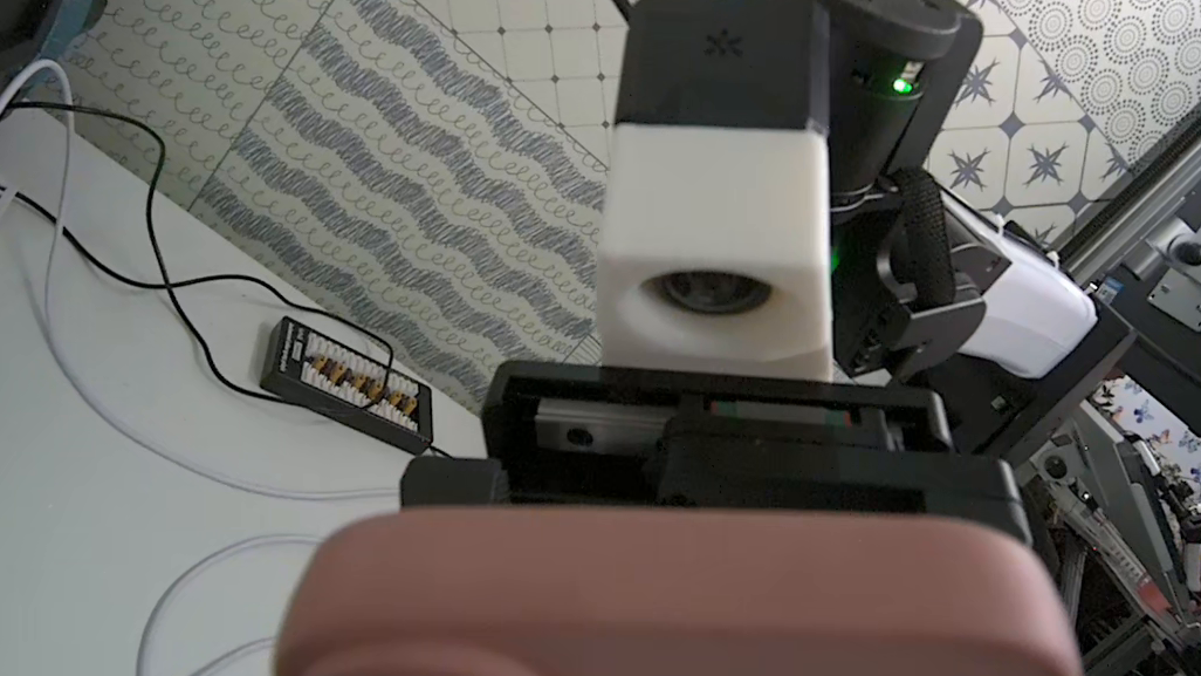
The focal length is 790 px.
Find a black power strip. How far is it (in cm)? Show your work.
Pixel: (320, 375)
Opposite edges: (268, 350), (431, 418)
Span in the image = √((431 − 268)² + (418 − 350)²) = 177 px
Real span ≈ 14.1 cm
Depth = focal length × real span / span in the image = 790 × 14.1 / 177 = 62.9 cm
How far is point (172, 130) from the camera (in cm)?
69.5
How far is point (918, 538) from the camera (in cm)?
7.0
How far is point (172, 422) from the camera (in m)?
0.517
